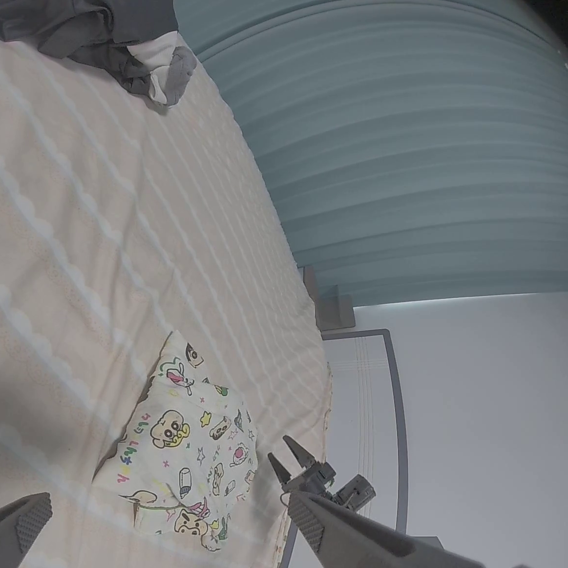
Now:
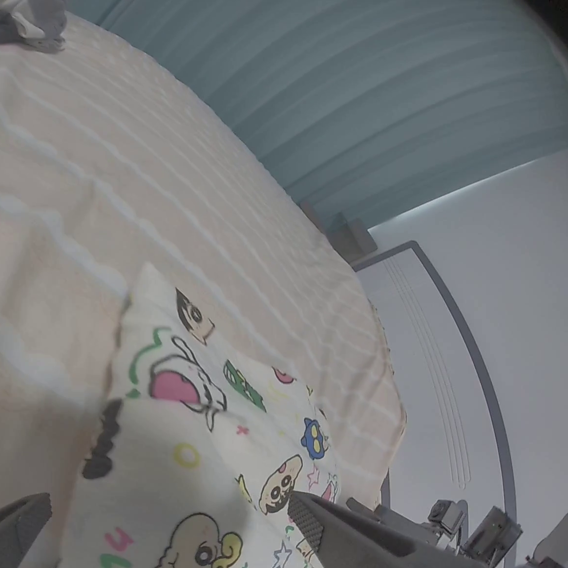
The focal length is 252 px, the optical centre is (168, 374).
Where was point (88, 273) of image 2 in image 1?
[162, 327]
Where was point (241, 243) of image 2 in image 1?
[238, 312]
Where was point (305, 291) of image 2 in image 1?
[273, 350]
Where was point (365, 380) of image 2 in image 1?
[296, 424]
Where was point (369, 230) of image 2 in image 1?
[354, 308]
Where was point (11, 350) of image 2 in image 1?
[132, 357]
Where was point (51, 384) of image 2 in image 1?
[141, 375]
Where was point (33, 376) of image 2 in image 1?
[137, 370]
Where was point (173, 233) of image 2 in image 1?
[201, 305]
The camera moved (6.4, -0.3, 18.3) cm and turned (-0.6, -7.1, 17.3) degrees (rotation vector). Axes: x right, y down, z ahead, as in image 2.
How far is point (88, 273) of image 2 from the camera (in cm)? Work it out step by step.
Match in image 1: (162, 327)
Lens distortion: too large to triangulate
Depth ≈ 14.9 cm
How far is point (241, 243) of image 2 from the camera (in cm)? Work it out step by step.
Match in image 1: (238, 312)
Lens distortion: too large to triangulate
Depth ≈ 32.9 cm
